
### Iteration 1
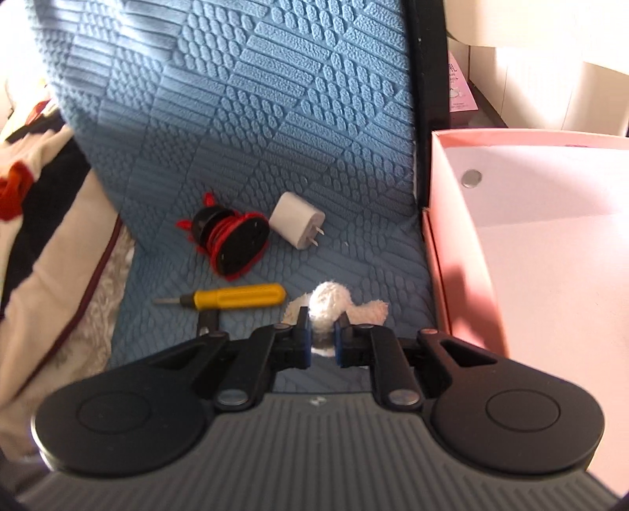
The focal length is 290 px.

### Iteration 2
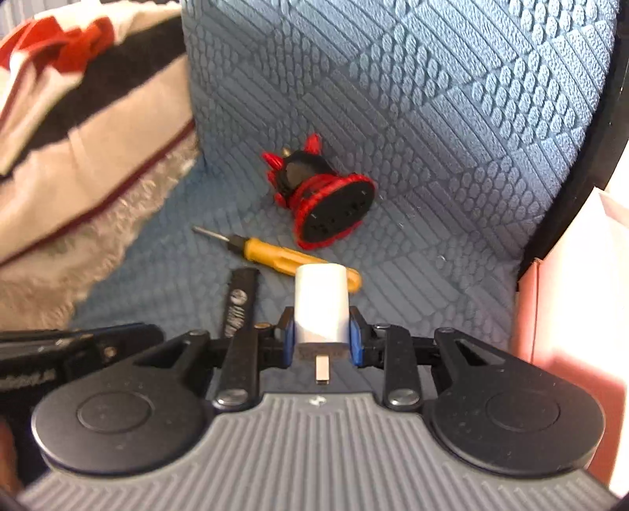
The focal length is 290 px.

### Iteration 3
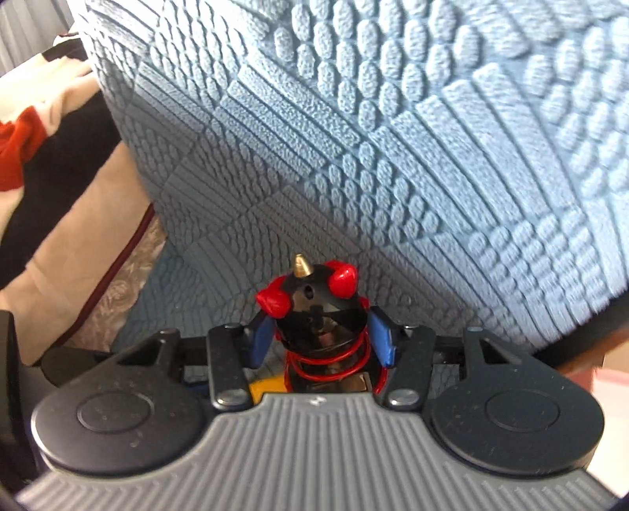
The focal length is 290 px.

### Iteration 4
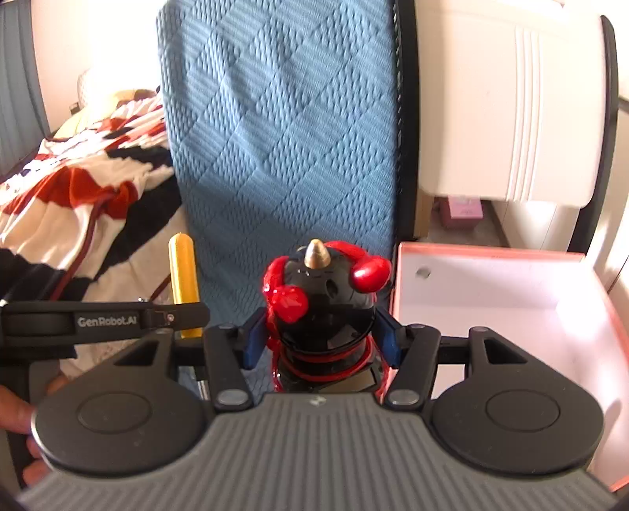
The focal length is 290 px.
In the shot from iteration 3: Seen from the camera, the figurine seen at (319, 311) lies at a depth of 4.8 inches.
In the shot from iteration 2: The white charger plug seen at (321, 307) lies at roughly 4.8 inches from the camera.
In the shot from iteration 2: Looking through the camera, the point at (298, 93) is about 9.2 inches away.
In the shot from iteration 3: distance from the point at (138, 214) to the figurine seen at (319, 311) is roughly 8.6 inches
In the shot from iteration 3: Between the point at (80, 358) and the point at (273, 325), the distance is 5.9 inches.
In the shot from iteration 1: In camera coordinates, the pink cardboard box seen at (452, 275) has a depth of 7.5 inches.
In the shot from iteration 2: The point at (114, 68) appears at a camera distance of 7.7 inches.
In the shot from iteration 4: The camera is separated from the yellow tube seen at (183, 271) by 8.2 inches.
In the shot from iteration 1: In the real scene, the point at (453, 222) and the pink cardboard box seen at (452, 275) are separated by 1.5 inches, point to point.
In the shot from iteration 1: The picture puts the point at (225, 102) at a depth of 8.9 inches.
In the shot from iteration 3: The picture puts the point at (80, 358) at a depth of 5.5 inches.
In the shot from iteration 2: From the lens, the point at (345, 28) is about 6.7 inches away.
